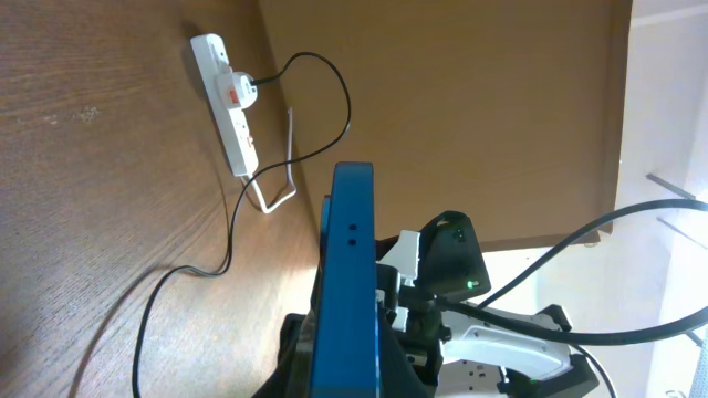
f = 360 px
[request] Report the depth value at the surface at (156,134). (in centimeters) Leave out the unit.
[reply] 38.5
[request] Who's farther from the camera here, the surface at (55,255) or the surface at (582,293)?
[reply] surface at (582,293)
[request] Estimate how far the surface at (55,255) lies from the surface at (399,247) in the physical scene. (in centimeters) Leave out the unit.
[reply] 24.5
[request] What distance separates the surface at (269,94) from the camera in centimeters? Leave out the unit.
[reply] 78.4
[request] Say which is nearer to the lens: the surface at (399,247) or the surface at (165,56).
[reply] surface at (399,247)
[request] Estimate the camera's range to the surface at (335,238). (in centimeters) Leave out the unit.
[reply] 9.2
